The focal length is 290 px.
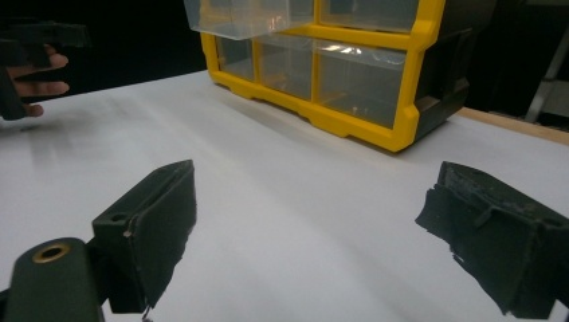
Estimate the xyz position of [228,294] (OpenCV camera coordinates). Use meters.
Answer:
(-0.034, 0.083, 0.180)

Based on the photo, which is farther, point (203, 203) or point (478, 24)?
point (478, 24)

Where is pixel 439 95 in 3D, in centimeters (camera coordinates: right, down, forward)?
(16.6, -6.9, 31.1)

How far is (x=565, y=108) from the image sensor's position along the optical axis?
44.59 inches

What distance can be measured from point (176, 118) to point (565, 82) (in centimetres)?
144.2

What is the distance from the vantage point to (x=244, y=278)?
18.9cm

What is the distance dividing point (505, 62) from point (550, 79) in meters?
0.18

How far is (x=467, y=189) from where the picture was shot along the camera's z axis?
7.1 centimetres

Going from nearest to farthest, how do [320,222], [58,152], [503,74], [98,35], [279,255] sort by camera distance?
1. [279,255]
2. [320,222]
3. [58,152]
4. [98,35]
5. [503,74]

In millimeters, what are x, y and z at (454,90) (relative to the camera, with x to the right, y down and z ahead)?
(194, -80, 330)

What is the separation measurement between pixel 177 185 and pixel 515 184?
30.4 cm

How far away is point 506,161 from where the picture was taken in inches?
11.64

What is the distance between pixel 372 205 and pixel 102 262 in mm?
215

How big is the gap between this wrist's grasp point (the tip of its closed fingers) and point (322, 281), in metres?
0.10

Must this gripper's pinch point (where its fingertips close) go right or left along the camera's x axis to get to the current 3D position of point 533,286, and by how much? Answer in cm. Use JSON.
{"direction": "right", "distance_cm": 4.2}

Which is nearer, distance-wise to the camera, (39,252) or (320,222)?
(39,252)

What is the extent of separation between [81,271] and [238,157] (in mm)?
266

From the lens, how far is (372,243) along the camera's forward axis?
0.21m

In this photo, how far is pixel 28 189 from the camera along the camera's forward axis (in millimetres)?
283

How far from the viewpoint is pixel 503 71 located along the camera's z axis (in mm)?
1277

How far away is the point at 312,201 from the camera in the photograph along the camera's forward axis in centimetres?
25.2

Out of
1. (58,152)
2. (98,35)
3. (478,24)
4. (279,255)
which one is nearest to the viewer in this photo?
(279,255)

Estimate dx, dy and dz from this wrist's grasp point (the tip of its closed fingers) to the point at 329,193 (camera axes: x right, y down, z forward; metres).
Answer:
(0.032, 0.023, 0.149)

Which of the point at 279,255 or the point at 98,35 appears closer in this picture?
the point at 279,255

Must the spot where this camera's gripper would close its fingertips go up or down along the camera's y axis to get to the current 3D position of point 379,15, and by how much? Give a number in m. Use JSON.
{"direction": "up", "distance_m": 0.144}

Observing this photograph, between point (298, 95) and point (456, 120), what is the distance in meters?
0.21

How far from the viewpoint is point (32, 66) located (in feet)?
1.18
